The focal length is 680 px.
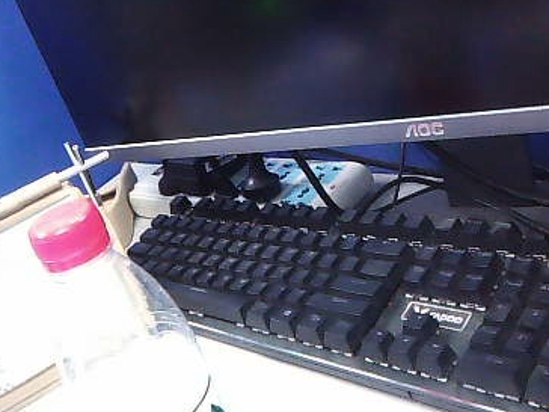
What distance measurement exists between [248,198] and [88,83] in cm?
18.7

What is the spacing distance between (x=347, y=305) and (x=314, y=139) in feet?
0.38

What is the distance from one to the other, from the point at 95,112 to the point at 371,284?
27.0cm

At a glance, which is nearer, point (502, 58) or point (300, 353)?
point (502, 58)

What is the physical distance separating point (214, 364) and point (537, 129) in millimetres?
283

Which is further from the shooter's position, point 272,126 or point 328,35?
point 272,126

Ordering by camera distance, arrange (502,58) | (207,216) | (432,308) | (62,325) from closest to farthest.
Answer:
1. (62,325)
2. (502,58)
3. (432,308)
4. (207,216)

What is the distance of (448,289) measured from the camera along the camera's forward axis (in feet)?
1.48

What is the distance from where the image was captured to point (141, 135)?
0.56 metres

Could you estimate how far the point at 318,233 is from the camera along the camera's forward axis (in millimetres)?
549

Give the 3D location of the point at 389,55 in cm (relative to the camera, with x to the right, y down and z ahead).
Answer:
(6.8, -9.0, 41.4)

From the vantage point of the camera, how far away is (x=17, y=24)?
775 millimetres

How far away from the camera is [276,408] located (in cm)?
47.0

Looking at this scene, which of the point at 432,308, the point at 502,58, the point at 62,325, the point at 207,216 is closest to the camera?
the point at 62,325

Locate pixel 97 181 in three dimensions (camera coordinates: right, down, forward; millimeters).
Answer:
(-225, -30, 854)

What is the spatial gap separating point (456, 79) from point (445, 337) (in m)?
0.15

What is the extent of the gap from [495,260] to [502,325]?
0.05 metres

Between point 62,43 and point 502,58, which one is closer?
point 502,58

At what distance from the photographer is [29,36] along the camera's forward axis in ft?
2.58

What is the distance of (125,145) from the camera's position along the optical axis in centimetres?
57.4

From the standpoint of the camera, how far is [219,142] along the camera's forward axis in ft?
1.71

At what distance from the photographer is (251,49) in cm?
45.6

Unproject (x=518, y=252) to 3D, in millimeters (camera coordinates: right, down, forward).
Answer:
(151, 29, 450)
